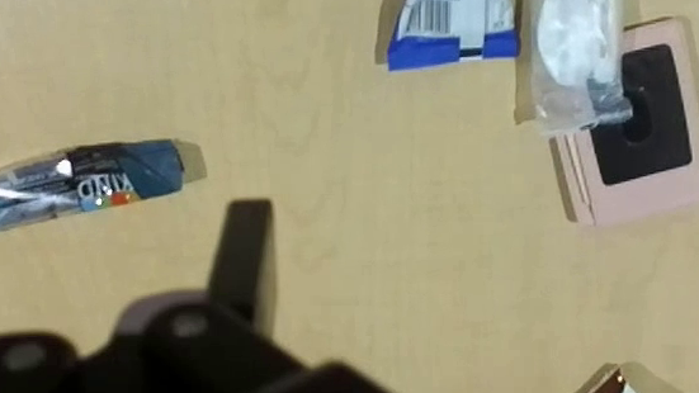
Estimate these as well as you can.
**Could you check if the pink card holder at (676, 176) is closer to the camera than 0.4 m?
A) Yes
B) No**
B)

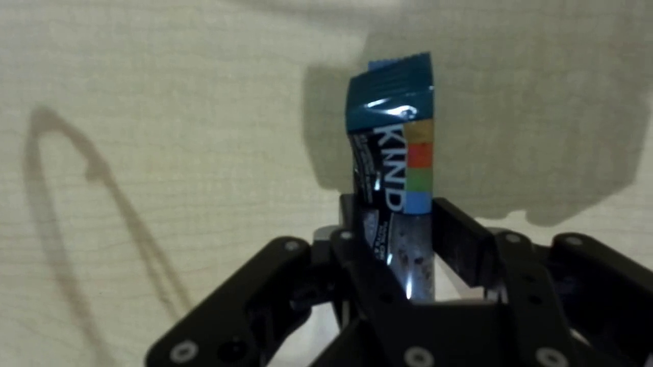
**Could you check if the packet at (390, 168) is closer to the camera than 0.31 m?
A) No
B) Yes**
B)

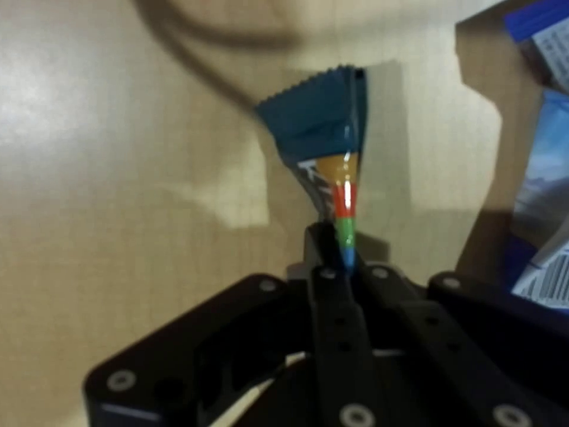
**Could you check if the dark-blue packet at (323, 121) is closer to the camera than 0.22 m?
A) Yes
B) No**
A)

